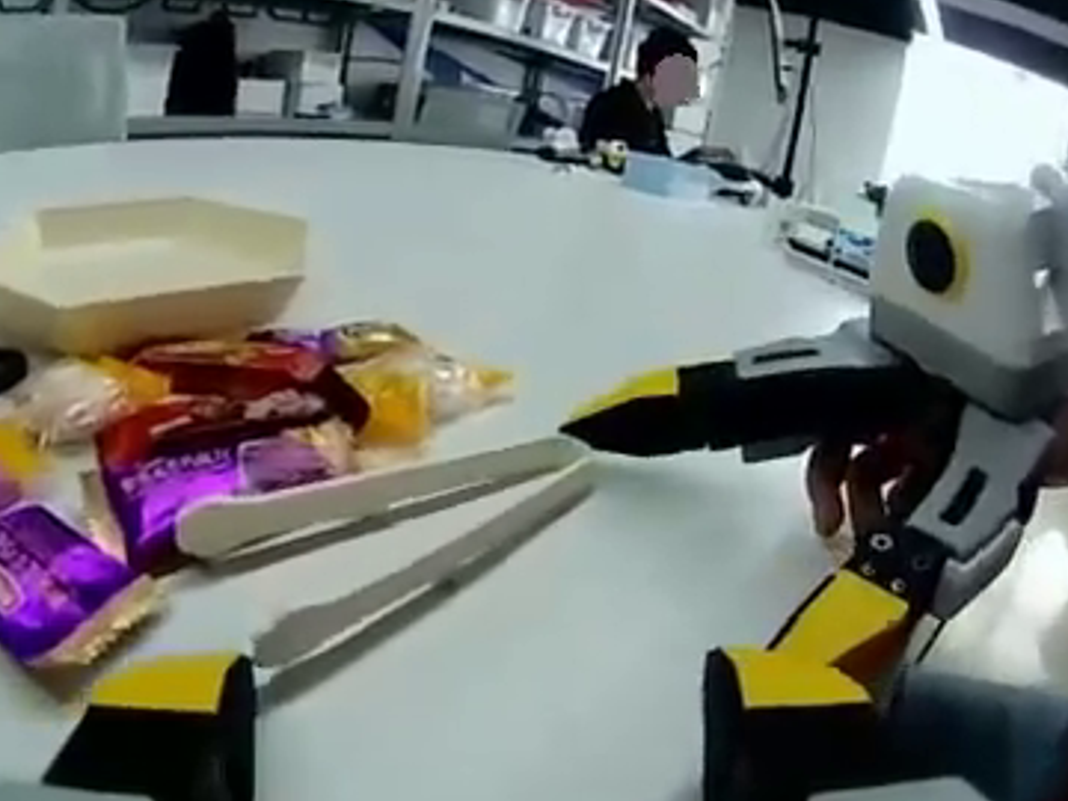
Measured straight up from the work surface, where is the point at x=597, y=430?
It's 0.7 inches up.
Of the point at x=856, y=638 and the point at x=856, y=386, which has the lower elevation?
It's the point at x=856, y=638.
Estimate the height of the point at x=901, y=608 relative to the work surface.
Its height is 1.6 inches.
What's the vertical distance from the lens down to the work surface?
The camera is at 4.9 inches.
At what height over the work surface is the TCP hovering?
The drop is 1.0 inches.
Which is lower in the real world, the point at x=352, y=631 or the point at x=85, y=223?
It's the point at x=352, y=631.
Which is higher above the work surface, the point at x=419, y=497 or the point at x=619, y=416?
The point at x=619, y=416 is higher.
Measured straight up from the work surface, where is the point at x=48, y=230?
Its height is 0.9 inches.
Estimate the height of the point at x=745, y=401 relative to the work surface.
It's 1.8 inches up.
